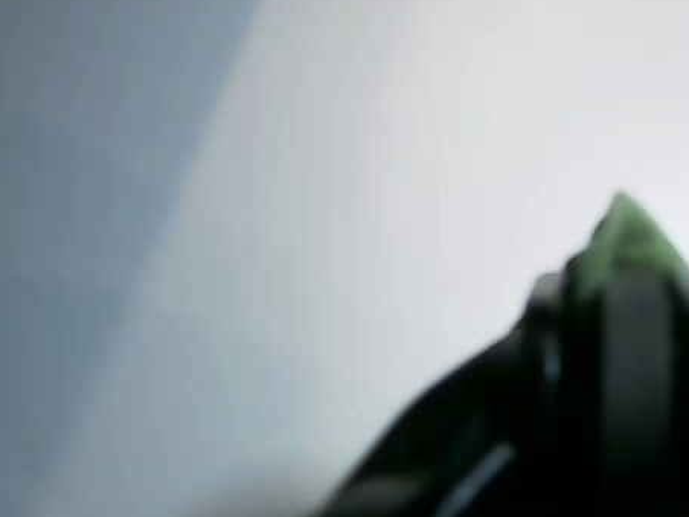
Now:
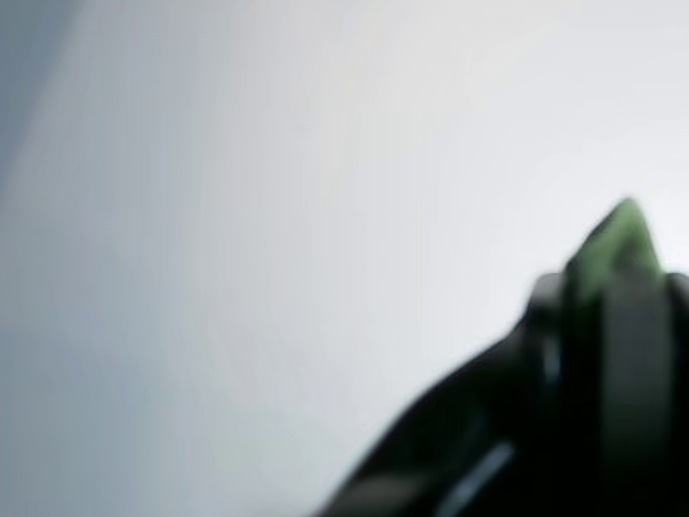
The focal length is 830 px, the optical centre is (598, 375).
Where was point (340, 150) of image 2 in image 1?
[491, 168]
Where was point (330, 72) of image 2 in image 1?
[482, 91]
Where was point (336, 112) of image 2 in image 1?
[487, 130]
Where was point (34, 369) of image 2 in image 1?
[200, 369]
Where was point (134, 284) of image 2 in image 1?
[295, 291]
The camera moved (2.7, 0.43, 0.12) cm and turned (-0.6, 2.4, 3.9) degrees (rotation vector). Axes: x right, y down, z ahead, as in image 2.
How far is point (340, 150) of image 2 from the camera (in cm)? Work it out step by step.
Match in image 1: (491, 168)
Lens distortion: small
Corrected for the turn = (491, 168) rotated by (0.6, -2.4, -3.9) degrees = (441, 166)
Disparity in x = 441 - 340 = 101 px
Pixels from centre = 441 - 598 = -157 px
Depth = (focal length * move right - pixels from centre * move ahead) / disparity = (830 * 2.7 - (-157) * 0.12) / 101 = (2241 - (-18.84)) / 101 = 2259.84 / 101 = 22.4 cm
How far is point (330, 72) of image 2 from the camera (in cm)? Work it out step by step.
Match in image 1: (482, 91)
Lens distortion: small
Corrected for the turn = (482, 91) rotated by (0.6, -2.4, -3.9) degrees = (426, 89)
Disparity in x = 426 - 330 = 96 px
Pixels from centre = 426 - 598 = -172 px
Depth = (focal length * move right - pixels from centre * move ahead) / disparity = (830 * 2.7 - (-172) * 0.12) / 96 = (2241 - (-20.64)) / 96 = 2261.64 / 96 = 23.6 cm
